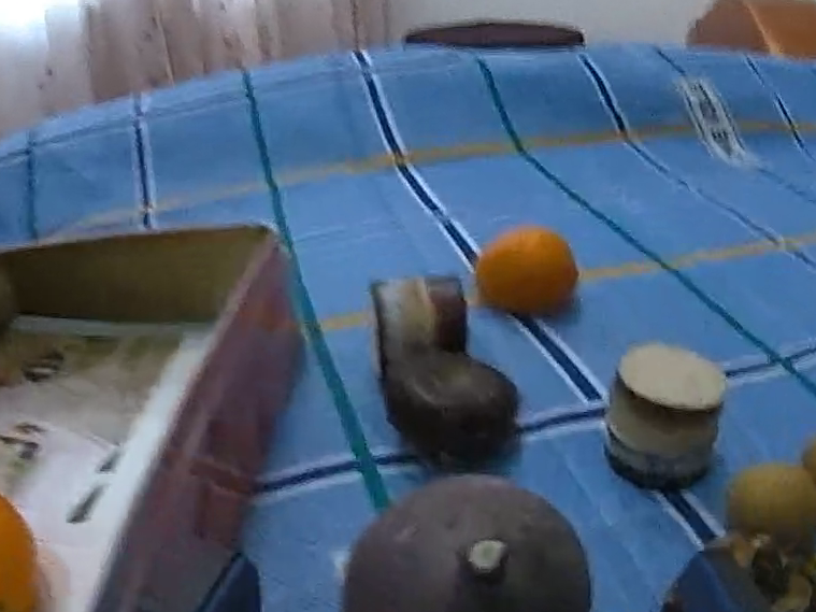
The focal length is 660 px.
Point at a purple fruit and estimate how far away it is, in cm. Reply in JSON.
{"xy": [468, 583], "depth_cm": 10.6}
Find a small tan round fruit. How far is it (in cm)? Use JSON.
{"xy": [772, 501], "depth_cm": 15.3}
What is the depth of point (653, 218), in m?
0.326
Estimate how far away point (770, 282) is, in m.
0.273
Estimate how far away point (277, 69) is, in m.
0.394
